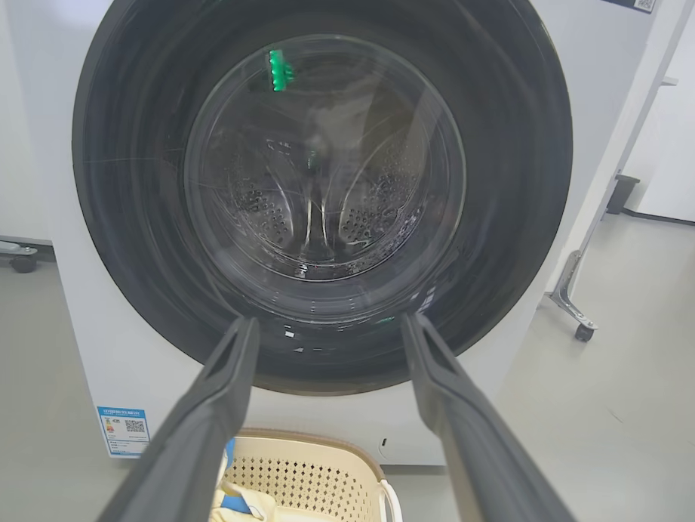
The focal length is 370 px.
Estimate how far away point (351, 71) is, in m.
0.358
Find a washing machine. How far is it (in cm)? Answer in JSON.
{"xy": [317, 156], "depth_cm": 42.3}
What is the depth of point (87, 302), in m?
0.437
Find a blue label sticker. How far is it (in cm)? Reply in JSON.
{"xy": [122, 421], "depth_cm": 53.1}
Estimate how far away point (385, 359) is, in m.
0.453
